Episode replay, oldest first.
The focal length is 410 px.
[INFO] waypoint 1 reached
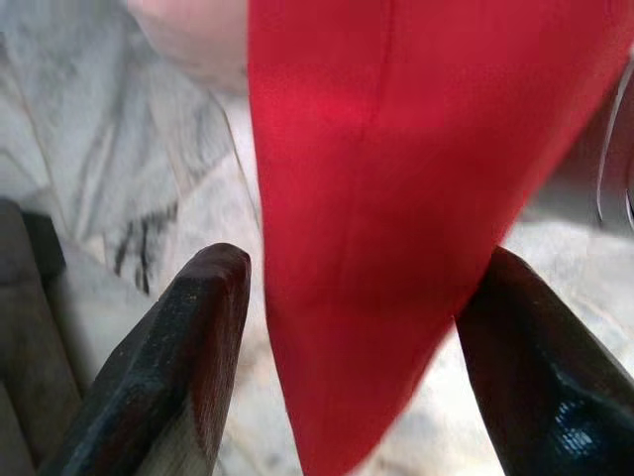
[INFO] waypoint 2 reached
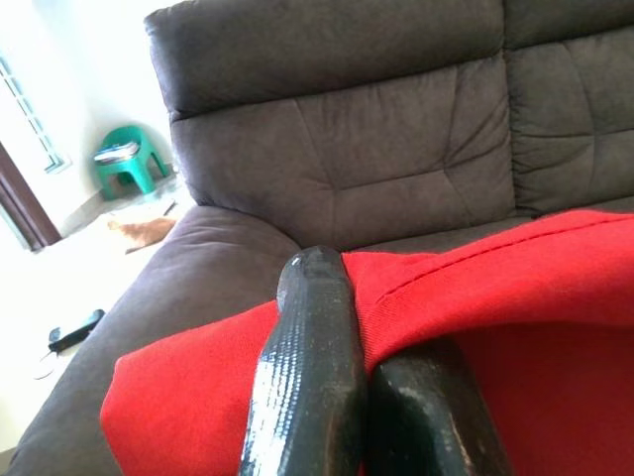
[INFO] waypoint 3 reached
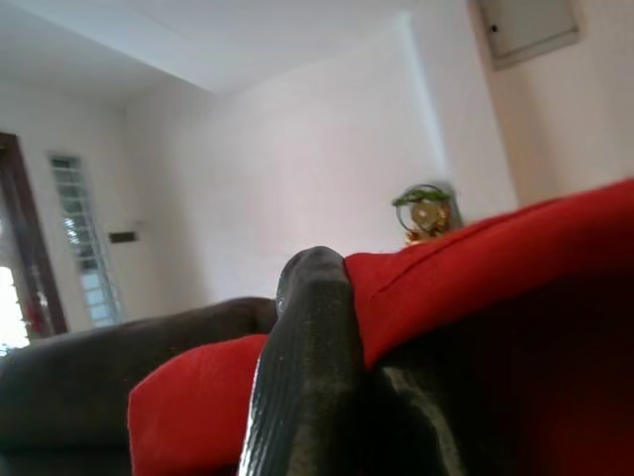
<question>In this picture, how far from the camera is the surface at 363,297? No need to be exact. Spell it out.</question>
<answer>seven centimetres</answer>
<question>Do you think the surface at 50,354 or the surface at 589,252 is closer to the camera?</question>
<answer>the surface at 589,252</answer>
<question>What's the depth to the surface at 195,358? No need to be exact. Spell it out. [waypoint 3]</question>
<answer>nine centimetres</answer>
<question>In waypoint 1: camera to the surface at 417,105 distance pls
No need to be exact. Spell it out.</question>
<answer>six centimetres</answer>
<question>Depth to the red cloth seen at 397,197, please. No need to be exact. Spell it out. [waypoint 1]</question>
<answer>seven centimetres</answer>
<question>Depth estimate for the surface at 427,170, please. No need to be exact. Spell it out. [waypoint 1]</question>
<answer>seven centimetres</answer>
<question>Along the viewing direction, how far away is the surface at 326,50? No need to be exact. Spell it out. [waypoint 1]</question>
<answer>seven centimetres</answer>
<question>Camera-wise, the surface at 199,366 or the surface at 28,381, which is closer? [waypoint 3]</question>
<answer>the surface at 199,366</answer>
